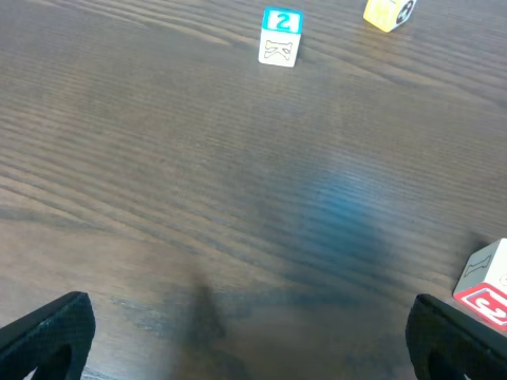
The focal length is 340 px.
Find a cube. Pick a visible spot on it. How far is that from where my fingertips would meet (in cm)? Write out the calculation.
Where the fingertips would meet: pixel (244, 311), depth ~ 9.5 cm
Cube: pixel (379, 16), depth ~ 30.4 cm
Forward = object depth - fingertip depth = 30.4 - 9.5 = 20.9 cm
Right of the fingertips ~ 11.8 cm
Down from the fingertips ~ -18.9 cm
Straight-line distance = sqrt(forward**2 + right**2 + down**2) = sqrt(20.9**2 + 11.8**2 + (-18.9)**2) = 30.5 cm
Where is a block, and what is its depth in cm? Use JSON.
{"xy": [504, 289], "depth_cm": 16.2}
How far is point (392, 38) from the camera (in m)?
0.306
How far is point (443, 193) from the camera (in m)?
0.224
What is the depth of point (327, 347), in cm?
17.3
